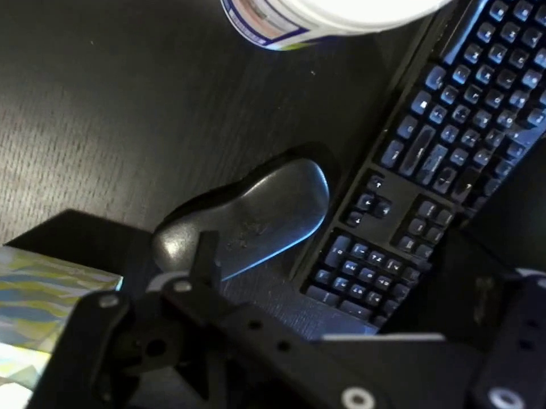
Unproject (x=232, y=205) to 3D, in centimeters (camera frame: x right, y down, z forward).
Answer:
(-3.5, 0.1, 35.7)

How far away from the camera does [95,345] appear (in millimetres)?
89

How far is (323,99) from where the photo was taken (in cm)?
38.7

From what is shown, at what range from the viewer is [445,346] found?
0.097m

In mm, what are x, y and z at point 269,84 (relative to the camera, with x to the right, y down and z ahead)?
(-3, -107, 373)

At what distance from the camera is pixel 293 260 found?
16.94 inches

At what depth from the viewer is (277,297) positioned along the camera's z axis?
1.442 feet

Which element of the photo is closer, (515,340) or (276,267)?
(515,340)

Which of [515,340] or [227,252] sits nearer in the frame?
[515,340]

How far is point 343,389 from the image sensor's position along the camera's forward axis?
0.235ft

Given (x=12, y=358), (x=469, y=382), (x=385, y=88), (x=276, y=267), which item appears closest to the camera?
(x=469, y=382)

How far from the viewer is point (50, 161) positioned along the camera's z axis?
0.359m

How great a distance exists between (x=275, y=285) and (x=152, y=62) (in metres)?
0.246

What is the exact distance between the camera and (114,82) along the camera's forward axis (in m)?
0.349

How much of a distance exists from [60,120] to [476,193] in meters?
0.383

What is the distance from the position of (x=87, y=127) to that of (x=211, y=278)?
285 millimetres

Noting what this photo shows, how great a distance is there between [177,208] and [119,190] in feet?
0.181

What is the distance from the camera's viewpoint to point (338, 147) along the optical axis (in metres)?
0.403

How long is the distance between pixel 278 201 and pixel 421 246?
0.493 ft

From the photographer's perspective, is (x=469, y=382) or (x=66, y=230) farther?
(x=66, y=230)

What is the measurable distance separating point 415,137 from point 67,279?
0.334 metres

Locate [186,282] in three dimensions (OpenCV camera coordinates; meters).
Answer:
(-0.024, 0.022, 0.116)

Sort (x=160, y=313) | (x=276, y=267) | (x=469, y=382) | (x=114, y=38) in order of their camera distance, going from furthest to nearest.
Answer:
(x=276, y=267) > (x=114, y=38) > (x=160, y=313) > (x=469, y=382)
